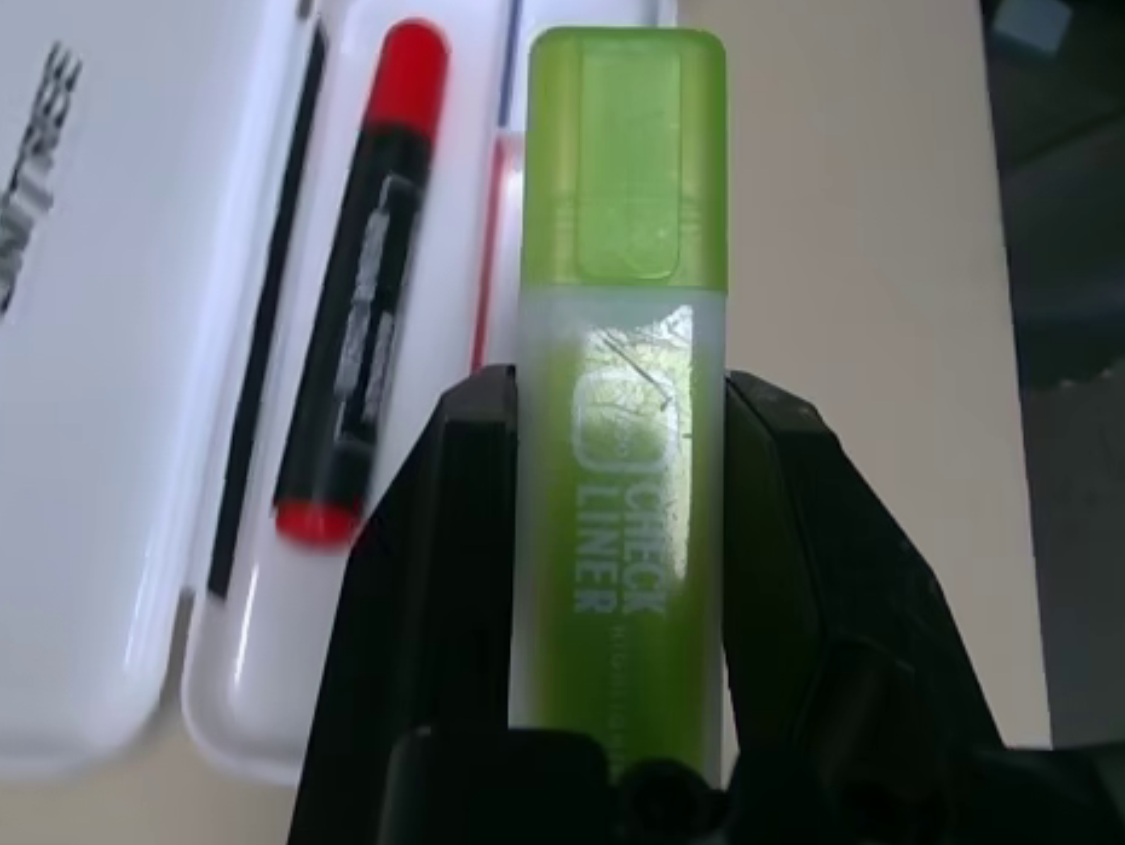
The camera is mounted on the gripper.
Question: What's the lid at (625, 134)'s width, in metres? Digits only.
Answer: 0.022

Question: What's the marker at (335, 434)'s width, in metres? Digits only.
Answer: 0.016

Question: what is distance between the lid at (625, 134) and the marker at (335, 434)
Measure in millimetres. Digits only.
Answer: 107

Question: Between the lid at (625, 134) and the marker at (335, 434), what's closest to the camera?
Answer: lid

